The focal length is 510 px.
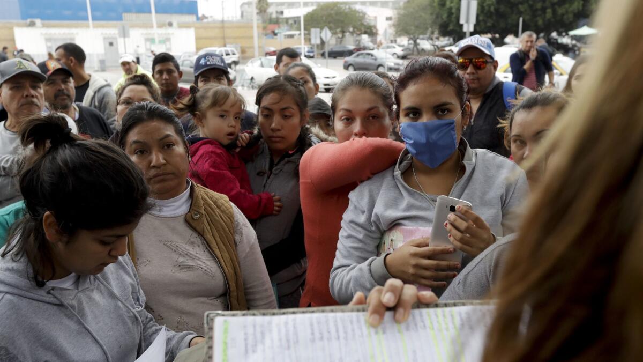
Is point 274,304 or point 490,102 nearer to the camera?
point 274,304

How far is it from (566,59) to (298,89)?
12.7m

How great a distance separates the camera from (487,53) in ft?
14.0

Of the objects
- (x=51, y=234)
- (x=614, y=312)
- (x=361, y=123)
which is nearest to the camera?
(x=614, y=312)

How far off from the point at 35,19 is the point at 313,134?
50555 mm

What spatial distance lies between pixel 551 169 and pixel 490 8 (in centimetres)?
3424

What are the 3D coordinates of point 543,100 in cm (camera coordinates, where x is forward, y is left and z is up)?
(257, -112, 41)

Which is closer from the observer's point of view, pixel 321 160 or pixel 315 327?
pixel 315 327

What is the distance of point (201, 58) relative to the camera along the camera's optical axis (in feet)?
17.3

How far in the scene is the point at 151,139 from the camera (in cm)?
238

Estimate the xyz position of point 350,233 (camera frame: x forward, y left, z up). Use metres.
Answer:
(1.94, -0.11, -0.20)

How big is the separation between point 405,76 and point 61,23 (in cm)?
5073

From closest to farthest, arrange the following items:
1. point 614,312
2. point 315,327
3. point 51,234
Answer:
point 614,312 < point 315,327 < point 51,234

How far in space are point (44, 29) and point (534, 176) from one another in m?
49.2

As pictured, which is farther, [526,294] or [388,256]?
[388,256]

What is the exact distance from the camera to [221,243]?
2.22m

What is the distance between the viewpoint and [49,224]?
1.60m

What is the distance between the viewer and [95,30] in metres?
45.2

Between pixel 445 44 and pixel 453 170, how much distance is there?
3624 cm

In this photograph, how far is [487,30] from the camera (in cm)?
3278

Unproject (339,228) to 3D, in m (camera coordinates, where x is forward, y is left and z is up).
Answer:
(2.28, -0.08, -0.21)

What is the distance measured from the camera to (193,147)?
3234 millimetres

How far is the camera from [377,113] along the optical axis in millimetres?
2713
